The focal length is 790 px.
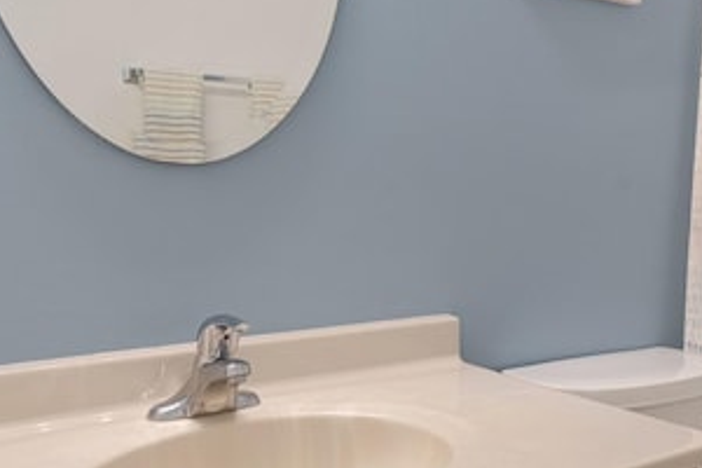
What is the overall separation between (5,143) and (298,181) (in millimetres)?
399

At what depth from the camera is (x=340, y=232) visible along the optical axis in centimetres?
128

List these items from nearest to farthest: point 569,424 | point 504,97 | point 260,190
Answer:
point 569,424, point 260,190, point 504,97

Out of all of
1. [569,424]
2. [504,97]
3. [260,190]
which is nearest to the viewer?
[569,424]

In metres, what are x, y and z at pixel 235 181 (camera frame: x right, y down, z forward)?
(-0.17, -0.08, 1.19)

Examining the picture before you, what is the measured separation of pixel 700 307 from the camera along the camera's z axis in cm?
164

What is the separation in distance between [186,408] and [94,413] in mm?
120

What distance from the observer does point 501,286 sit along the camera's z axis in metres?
1.46

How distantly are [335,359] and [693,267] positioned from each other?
0.87 meters

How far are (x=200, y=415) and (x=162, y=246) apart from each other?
238mm

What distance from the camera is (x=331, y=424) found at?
43.3 inches

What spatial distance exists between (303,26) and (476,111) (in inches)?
14.2

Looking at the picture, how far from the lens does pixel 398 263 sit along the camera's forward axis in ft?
4.39

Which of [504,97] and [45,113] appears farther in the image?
[504,97]

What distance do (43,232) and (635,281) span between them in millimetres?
1158

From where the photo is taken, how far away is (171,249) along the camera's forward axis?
3.79 ft

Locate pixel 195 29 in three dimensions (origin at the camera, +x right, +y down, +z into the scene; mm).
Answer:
(-219, -295, 1151)

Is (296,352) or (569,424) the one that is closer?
(569,424)

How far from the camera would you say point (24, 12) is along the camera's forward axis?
3.43 ft

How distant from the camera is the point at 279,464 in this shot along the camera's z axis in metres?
1.10

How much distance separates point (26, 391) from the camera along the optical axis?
1066 millimetres

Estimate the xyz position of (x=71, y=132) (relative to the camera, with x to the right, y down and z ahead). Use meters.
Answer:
(-0.36, -0.14, 1.09)
